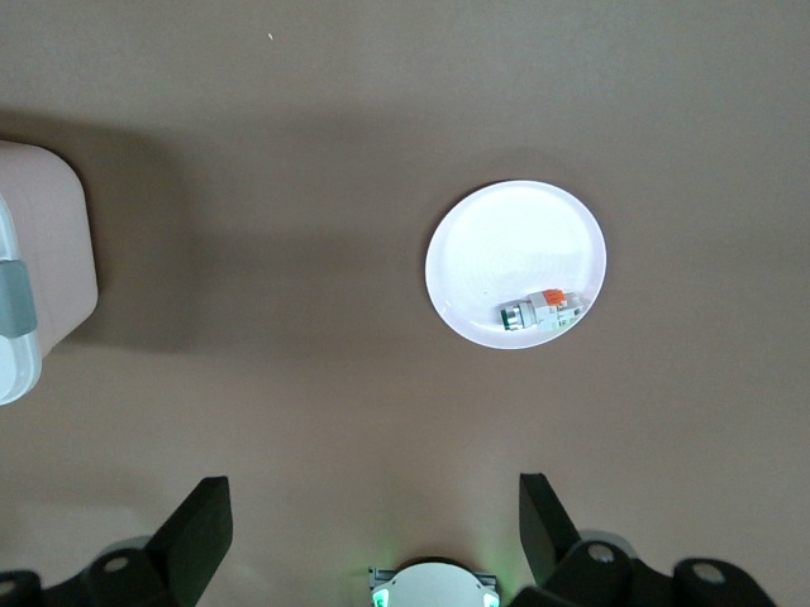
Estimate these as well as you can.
What two moves in the plane normal to the approach direction would put the TCP in line with the plate seen at (519, 239)? Answer in a sentence.
To point right at the plate seen at (519, 239), I need to shift 0.130 m right and 0.087 m up.
Please report the distance between the lens and the plate seen at (519, 239). Answer in a sentence.
Judging by eye, the plate seen at (519, 239) is 0.507 m from the camera.
